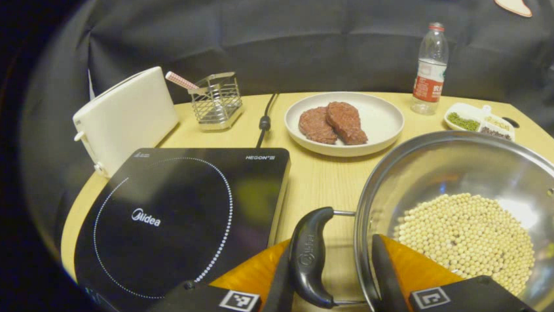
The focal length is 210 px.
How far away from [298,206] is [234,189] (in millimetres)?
87

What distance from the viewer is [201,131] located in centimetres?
45.0

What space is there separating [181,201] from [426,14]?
647 millimetres

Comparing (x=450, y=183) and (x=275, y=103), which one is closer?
(x=450, y=183)

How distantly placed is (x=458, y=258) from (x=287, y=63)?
0.56 m

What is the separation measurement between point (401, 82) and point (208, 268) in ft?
1.93

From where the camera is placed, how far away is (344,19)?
38.5 centimetres

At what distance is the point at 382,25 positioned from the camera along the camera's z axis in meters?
0.37

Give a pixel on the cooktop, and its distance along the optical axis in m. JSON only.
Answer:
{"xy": [181, 219], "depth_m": 0.173}

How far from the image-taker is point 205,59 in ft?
1.69

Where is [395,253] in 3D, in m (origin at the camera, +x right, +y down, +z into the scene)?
(0.070, 0.072, 0.103)

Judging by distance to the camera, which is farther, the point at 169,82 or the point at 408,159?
the point at 169,82

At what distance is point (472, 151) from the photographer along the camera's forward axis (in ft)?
0.57

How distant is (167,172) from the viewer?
0.753 ft

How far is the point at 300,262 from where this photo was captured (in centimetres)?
11.5

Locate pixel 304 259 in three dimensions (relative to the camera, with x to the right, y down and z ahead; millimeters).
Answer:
(14, 74, 117)

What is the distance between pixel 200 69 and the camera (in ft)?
1.76

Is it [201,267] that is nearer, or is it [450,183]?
[201,267]
